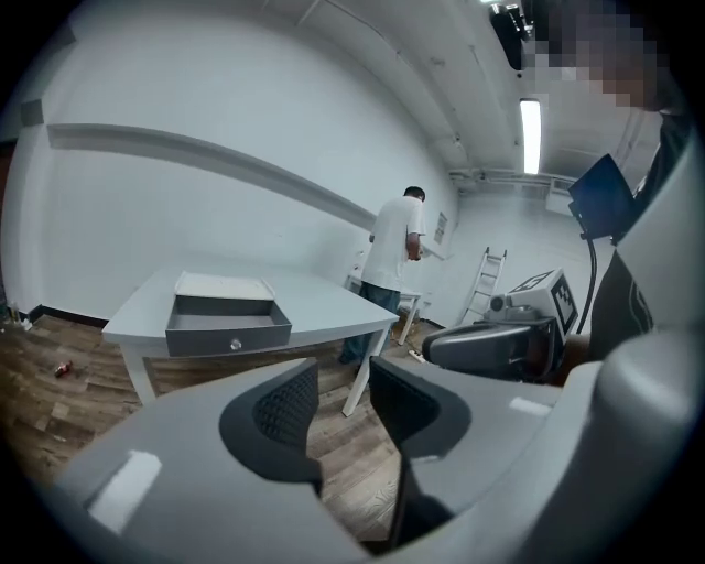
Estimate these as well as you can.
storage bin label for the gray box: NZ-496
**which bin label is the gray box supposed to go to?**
the gray box should go to the bin labeled NZ-496.

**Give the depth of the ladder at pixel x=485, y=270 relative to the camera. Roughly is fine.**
8 feet

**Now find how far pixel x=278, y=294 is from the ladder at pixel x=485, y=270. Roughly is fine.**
11 feet

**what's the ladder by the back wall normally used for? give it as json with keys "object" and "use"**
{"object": "ladder", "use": "climbing up to reach high places"}

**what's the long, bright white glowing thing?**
a ceiling light

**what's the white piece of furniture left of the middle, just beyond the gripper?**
a white table

